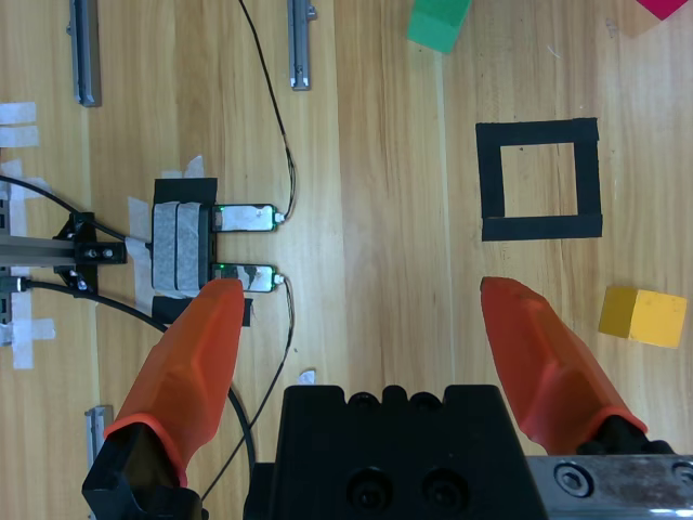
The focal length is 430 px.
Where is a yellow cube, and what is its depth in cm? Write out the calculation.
Position in the image: (643, 316)
Edges: (637, 342), (648, 291)
Span in pixels = √((648 - 637)² + (342 - 291)²) = 52 px
True span ≈ 4.0 cm
Depth = focal length × true span / span in pixels = 430 × 4.0 / 52 = 33.1 cm
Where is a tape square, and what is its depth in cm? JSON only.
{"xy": [538, 180], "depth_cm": 36.3}
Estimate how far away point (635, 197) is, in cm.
36.0
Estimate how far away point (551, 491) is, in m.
0.07
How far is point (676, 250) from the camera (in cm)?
35.9
